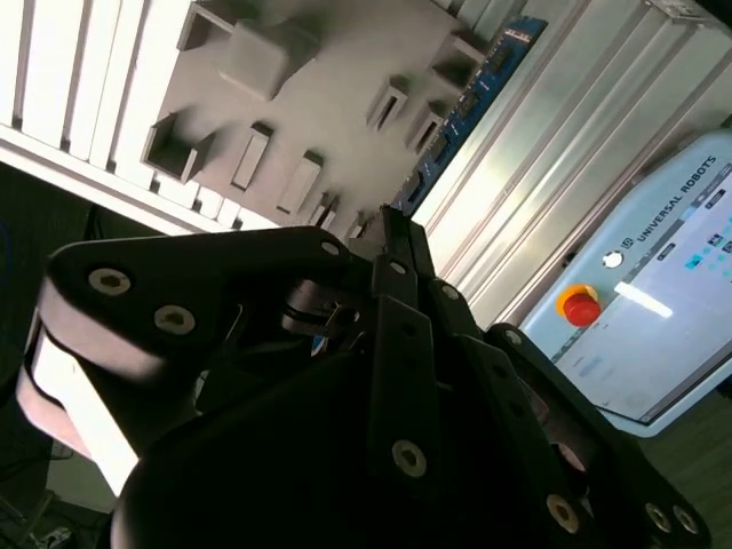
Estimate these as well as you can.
Operator: What's the 3D distance the long blue-green strip at <487, 84> to pixel <246, 120>?
Robot: 0.252m
Operator: Distance of the long blue-green strip at <487, 84> from the lens?
Robot: 0.163m
Operator: Determine whether pixel <373, 348> is positioned farther from the camera than pixel <22, 253>.
Robot: no
Operator: From where this photo was taken, how far away is pixel <499, 284>?
Robot: 0.447m
Operator: How much distance separates the camera from pixel <246, 120>?
Robot: 0.366m
Operator: Who's closer to the camera, pixel <130, 248> or pixel <246, 36>?
Robot: pixel <130, 248>
Operator: Quick sanity check: pixel <60, 458> more than 4m out from the camera?
Robot: no
